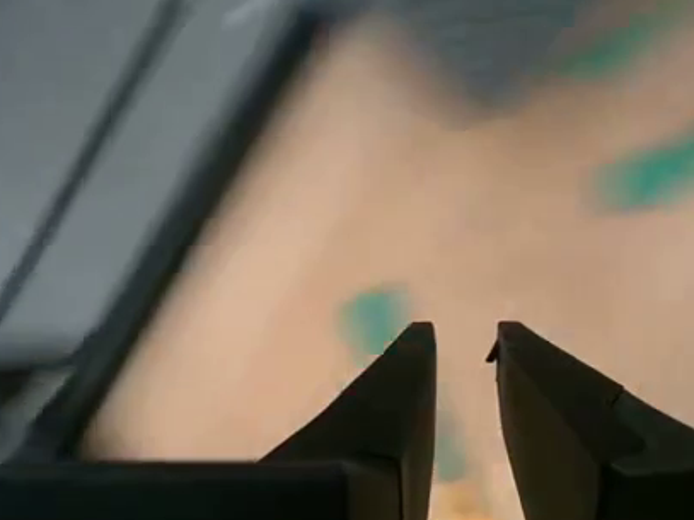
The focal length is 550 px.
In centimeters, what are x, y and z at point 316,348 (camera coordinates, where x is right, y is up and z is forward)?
(-1.5, -4.5, 28.2)

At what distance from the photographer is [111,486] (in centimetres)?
3.6

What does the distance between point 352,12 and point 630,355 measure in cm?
23.1

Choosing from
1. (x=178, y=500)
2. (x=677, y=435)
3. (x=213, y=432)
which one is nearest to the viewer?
(x=178, y=500)

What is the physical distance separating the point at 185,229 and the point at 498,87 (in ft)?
0.626

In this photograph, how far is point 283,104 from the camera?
1.061 feet

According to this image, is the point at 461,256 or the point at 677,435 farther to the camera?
the point at 461,256

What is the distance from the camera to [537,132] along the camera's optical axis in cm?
25.3

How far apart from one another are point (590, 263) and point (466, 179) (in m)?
0.072

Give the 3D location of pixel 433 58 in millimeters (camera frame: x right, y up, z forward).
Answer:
(46, 105, 283)

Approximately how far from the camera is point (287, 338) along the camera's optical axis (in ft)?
0.951

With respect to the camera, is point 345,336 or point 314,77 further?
point 314,77

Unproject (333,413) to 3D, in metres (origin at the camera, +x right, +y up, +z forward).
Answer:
(-0.002, -0.019, 0.070)

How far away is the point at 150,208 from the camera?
346mm

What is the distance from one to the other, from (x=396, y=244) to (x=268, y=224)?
0.076m

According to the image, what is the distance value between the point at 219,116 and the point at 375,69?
95 millimetres

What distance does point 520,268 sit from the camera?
24.5 centimetres

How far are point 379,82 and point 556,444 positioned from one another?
10.09 inches

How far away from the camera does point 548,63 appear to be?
25.3 cm

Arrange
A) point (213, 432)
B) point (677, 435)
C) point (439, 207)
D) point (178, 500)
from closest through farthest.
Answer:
point (178, 500) → point (677, 435) → point (439, 207) → point (213, 432)

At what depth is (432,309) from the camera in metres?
0.260

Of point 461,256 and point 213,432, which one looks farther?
point 213,432

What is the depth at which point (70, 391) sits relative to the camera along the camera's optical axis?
33.4cm
